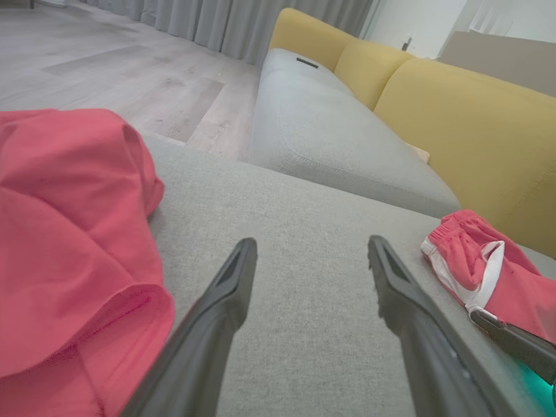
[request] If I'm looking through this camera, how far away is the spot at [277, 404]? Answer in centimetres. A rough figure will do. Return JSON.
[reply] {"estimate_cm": 16}
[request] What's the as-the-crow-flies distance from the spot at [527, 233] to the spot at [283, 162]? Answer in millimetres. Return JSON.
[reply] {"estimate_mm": 678}
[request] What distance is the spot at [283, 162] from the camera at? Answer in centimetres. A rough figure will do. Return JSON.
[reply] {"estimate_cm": 64}
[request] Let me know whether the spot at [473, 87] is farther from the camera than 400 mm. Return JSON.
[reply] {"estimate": true}
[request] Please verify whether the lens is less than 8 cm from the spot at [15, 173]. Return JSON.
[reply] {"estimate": false}
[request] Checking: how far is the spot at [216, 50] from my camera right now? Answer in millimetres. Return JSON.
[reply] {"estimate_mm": 3405}
